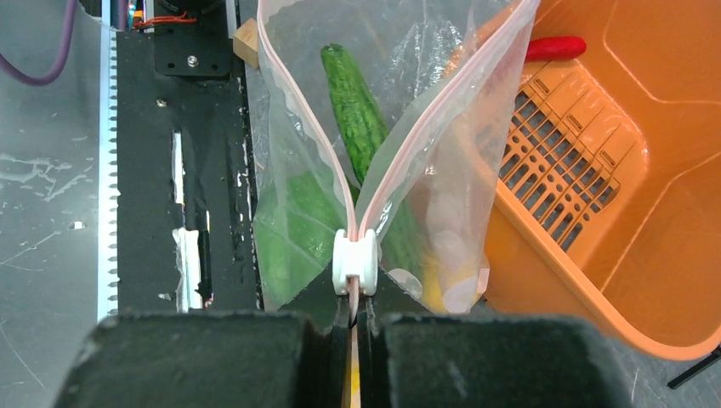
> Taking depth into account, what's the distance between the spot at [579, 95] and the spot at [219, 116]? Answer in a sentence.
The Euclidean distance from the spot at [579, 95] to the spot at [219, 116] measures 17.8 inches.
> The spot at [579, 95] or the spot at [48, 25]: which one is farther away from the camera? Answer in a sentence.
Of the spot at [579, 95] and the spot at [48, 25], the more distant from the viewpoint is the spot at [579, 95].
> depth of the spot at [175, 53]
Answer in a sentence.
The spot at [175, 53] appears at a camera distance of 14.3 inches.
> what is distance of the spot at [92, 104] to the camera
Answer in a sentence.
Along the camera's viewing axis, the spot at [92, 104] is 13.2 inches out.
> What's the depth of the spot at [161, 218] in this frame? Answer in a sentence.
The z-distance from the camera to the spot at [161, 218] is 12.8 inches.
> Checking: how far is the spot at [219, 116] from my camera right now? Answer in a sentence.
The z-distance from the camera to the spot at [219, 116] is 14.4 inches.
> Looking at this photo, what's the depth of the spot at [207, 231]? Answer in a sentence.
The spot at [207, 231] appears at a camera distance of 13.2 inches.
